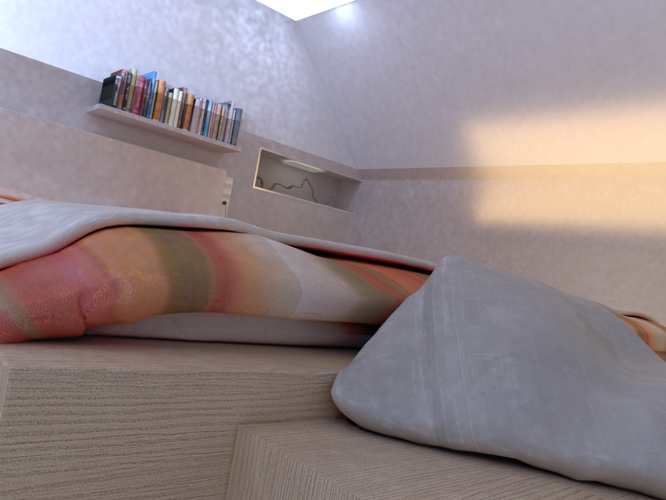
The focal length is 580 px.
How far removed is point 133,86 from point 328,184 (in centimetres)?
200

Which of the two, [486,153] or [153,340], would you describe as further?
[486,153]

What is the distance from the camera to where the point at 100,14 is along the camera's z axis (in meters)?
3.33

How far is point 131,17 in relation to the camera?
11.3 ft

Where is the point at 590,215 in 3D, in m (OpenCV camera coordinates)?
(1.47, -0.20, 3.30)

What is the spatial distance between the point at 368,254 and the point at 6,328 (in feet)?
2.00

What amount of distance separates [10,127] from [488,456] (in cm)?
313

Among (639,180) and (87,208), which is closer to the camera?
(87,208)

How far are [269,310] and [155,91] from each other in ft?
9.92

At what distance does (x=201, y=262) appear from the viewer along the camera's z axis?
64 cm

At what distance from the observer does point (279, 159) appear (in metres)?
4.51

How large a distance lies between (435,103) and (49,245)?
3.43 metres

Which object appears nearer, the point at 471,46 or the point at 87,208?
the point at 87,208

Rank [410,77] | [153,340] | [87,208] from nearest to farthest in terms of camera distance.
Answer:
[153,340] → [87,208] → [410,77]

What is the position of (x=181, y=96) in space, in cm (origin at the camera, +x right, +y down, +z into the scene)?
(-91, -93, 349)

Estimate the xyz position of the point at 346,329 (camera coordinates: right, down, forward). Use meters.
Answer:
(0.02, 0.12, 0.83)

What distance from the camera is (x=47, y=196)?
314cm

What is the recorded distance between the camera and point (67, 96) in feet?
10.7

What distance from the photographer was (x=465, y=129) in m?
3.74

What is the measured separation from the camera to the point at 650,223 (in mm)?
3051

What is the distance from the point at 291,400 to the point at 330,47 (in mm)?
3872

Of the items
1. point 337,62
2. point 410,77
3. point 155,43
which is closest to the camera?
point 155,43

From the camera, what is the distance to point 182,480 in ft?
1.77
